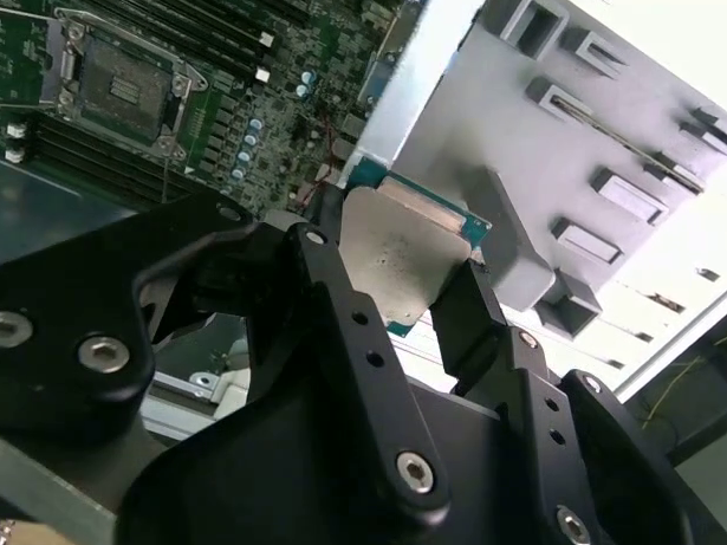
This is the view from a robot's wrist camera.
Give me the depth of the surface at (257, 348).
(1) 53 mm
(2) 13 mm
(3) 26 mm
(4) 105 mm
4
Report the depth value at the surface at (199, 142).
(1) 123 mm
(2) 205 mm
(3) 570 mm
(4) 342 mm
4
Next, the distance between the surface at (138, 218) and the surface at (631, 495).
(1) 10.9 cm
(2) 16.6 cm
1
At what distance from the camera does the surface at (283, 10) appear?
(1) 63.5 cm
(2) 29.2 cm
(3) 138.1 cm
2
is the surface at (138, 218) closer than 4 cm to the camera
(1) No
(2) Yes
1
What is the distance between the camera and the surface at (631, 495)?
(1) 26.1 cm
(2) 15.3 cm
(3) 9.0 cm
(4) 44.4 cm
3
